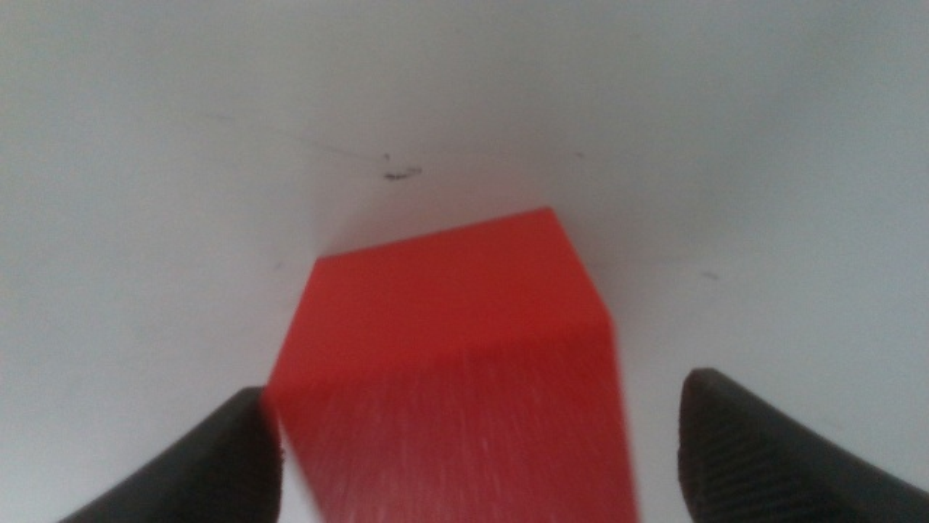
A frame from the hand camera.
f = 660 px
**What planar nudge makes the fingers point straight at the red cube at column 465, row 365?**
Slide 0.5 centimeters left and 2.1 centimeters up.

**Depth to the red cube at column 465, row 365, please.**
9.6 centimeters, roughly.

